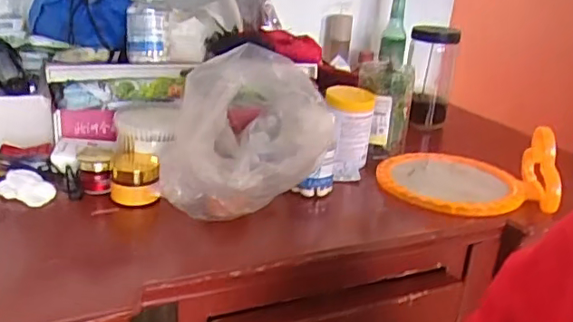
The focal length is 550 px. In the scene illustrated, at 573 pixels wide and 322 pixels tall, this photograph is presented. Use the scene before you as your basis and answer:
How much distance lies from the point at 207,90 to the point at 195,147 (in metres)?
0.121

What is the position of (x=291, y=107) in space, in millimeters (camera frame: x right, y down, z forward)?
(6, -63, 650)

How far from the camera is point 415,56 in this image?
92.5cm

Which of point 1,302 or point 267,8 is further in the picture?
point 267,8

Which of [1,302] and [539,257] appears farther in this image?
[1,302]

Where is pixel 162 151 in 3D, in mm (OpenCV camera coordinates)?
(-143, -12, 636)

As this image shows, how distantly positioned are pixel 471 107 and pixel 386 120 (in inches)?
13.15

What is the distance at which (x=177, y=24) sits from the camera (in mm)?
744

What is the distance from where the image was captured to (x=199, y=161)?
50.6 centimetres

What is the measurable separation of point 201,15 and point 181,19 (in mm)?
49

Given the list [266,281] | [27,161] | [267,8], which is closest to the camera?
[266,281]

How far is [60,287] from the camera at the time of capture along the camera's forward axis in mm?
685

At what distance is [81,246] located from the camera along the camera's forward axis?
2.162ft

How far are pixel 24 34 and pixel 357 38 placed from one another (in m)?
0.584

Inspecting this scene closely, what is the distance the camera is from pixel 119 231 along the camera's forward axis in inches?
24.92

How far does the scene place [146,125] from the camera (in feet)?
2.155

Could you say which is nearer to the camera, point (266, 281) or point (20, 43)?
point (266, 281)

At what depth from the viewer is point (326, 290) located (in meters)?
0.589

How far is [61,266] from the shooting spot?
2.209ft

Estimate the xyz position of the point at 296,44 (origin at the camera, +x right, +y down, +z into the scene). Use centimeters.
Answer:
(1.5, -16.9, 80.6)

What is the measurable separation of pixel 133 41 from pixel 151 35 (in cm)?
2.5

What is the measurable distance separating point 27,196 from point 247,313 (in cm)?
27.2

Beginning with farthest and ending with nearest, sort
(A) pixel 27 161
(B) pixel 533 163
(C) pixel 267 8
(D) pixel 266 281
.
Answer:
(C) pixel 267 8, (B) pixel 533 163, (A) pixel 27 161, (D) pixel 266 281
